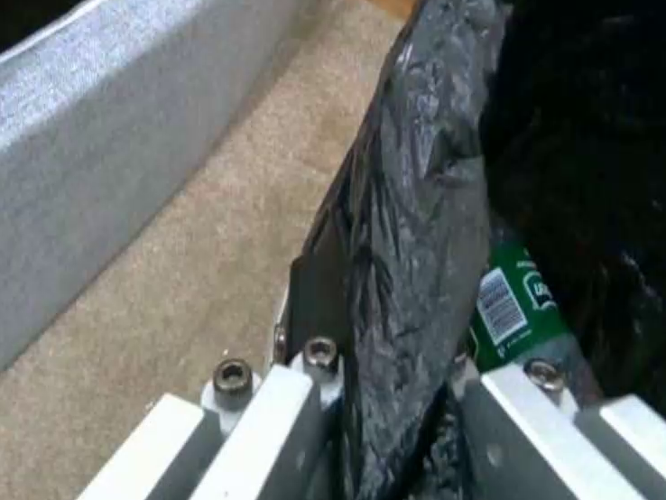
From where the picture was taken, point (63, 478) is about 0.335 m away.
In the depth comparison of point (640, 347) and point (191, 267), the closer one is point (640, 347).
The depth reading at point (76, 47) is 0.288 m.
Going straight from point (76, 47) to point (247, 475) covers 0.300 m.
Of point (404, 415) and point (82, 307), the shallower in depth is point (404, 415).
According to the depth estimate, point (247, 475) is 0.070 m from the camera.
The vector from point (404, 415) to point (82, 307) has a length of 0.391 m.
